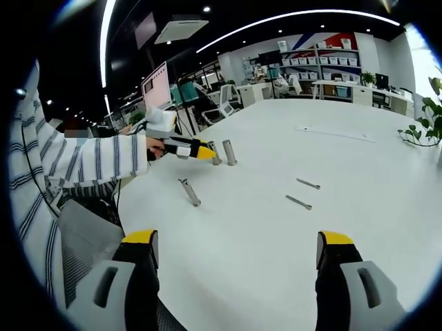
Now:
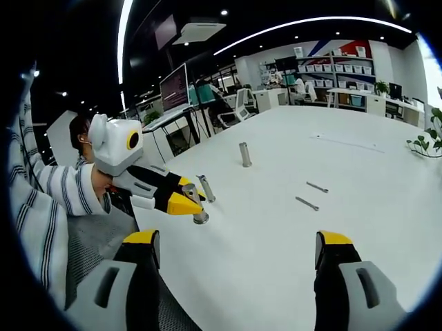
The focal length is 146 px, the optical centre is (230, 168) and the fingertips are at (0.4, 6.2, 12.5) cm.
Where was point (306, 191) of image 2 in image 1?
[296, 188]
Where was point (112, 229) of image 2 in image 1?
[102, 239]
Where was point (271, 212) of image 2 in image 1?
[261, 213]
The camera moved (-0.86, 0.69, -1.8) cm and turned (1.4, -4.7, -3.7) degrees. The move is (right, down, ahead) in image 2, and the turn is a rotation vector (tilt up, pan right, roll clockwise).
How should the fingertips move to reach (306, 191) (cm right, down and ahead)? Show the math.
Same point in image 1: (296, 188)
Lens distortion: too large to triangulate
Estimated depth ≈ 25.8 cm
Right of the camera ≈ 14.9 cm
Down from the camera ≈ 4.6 cm
From the fingertips = (right, down, depth) - fingertips = (14.9, 4.6, 25.8) - (0.4, 6.2, 12.5) = (14.5, -1.6, 13.3) cm
Would the fingertips close on that exact spot? no
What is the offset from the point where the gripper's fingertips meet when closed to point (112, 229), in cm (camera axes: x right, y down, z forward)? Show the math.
Same point in image 1: (102, 239)
Lens distortion: too large to triangulate
Estimated depth ≈ 20.8 cm
Right of the camera ≈ -24.5 cm
Down from the camera ≈ 12.6 cm
From the fingertips = (right, down, depth) - fingertips = (-24.5, 12.6, 20.8) - (0.4, 6.2, 12.5) = (-24.9, 6.4, 8.3) cm
Would the fingertips close on that exact spot? no
